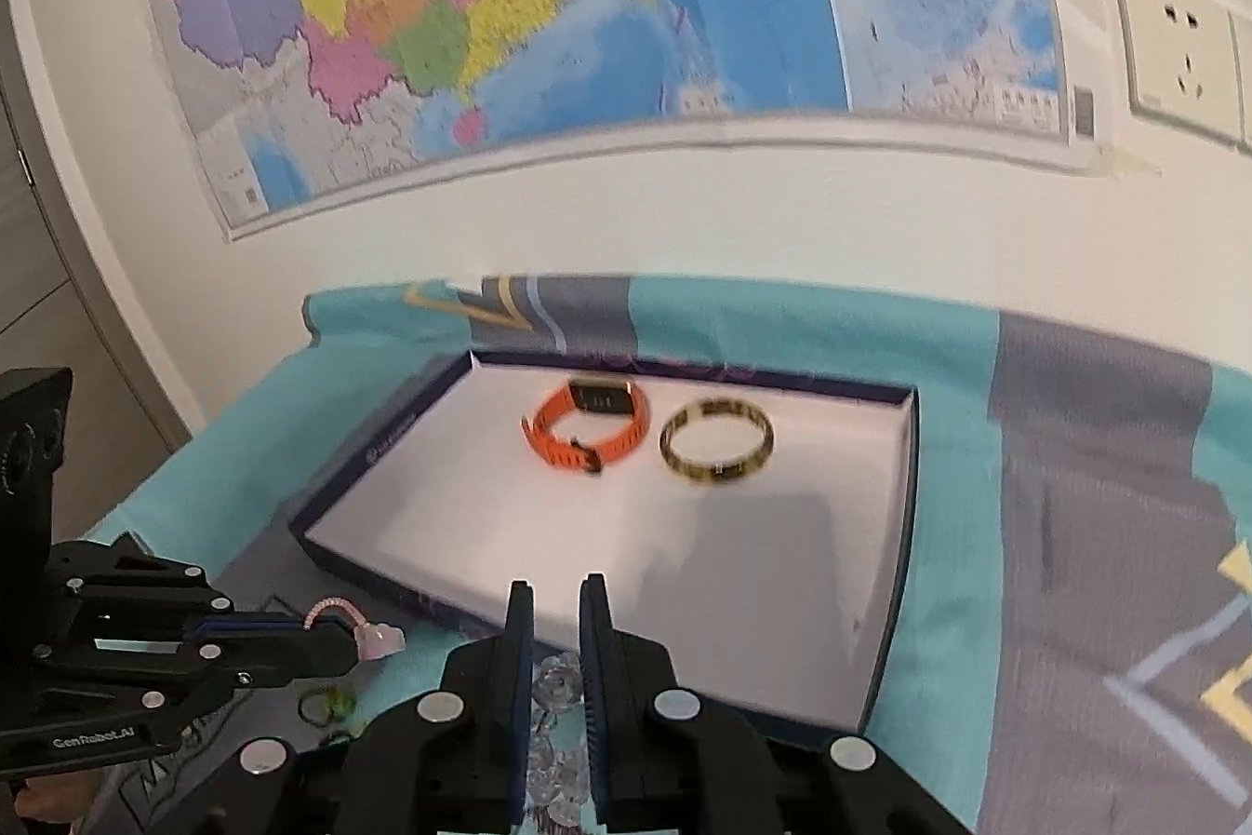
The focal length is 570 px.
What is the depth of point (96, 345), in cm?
107.0
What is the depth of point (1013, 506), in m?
0.205
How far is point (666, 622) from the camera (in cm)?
22.8
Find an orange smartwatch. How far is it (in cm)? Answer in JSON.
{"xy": [619, 398], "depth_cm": 33.2}
